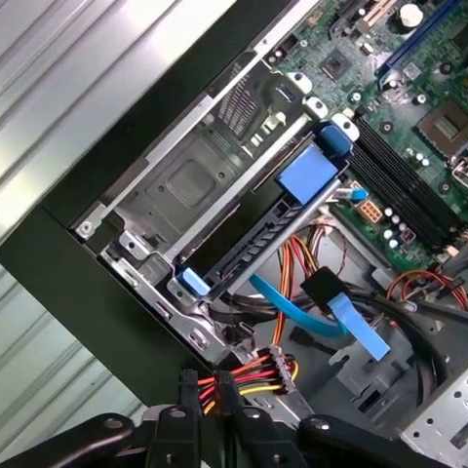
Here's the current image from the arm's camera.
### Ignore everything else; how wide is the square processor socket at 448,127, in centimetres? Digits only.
4.1

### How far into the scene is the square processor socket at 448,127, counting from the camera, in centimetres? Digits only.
34.1

